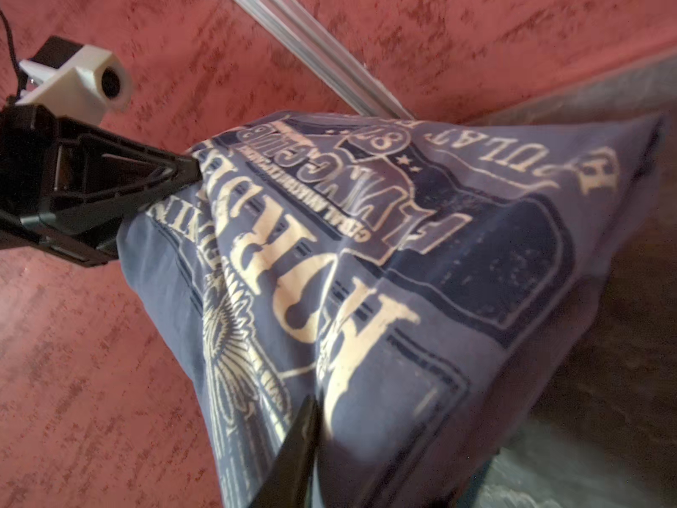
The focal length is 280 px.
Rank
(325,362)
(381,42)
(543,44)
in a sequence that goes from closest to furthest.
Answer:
(325,362) < (543,44) < (381,42)

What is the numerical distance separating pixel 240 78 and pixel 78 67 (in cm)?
19.7

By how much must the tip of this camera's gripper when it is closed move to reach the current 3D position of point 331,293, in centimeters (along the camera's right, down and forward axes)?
(-0.3, -3.5, 0.8)

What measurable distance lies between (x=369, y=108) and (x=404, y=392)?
0.412 m

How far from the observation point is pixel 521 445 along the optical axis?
5.69 inches

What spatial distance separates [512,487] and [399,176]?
0.499 ft

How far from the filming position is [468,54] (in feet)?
0.917

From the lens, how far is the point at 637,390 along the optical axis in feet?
0.389

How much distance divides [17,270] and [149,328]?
0.142 meters

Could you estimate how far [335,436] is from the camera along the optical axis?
7.5 cm

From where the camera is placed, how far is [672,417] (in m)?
0.108

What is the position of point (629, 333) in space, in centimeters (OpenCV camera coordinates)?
(13.2, 3.4, 12.8)

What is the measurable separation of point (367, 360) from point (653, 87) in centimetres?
23.7

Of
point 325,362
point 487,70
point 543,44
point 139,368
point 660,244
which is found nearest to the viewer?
point 325,362

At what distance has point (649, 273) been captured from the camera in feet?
0.431

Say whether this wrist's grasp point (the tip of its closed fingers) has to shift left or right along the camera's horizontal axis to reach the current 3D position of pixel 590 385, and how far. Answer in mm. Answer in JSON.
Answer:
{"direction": "right", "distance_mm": 117}

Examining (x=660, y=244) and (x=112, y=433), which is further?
(x=112, y=433)

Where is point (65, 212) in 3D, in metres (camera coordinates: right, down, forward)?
(-0.159, -0.023, 0.168)

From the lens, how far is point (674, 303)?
120 millimetres

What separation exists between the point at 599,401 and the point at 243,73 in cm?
44.7

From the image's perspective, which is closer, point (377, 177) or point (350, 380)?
point (350, 380)

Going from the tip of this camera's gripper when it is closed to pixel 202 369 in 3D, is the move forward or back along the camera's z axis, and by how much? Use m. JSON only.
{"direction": "forward", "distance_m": 0.034}

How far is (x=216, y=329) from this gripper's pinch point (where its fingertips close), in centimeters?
6.3

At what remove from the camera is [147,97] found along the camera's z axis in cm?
34.2

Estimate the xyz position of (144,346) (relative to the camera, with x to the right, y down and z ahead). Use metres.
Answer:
(-0.246, 0.110, 0.367)

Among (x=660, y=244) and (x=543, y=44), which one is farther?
(x=543, y=44)

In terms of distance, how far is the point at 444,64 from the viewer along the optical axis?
0.306 metres
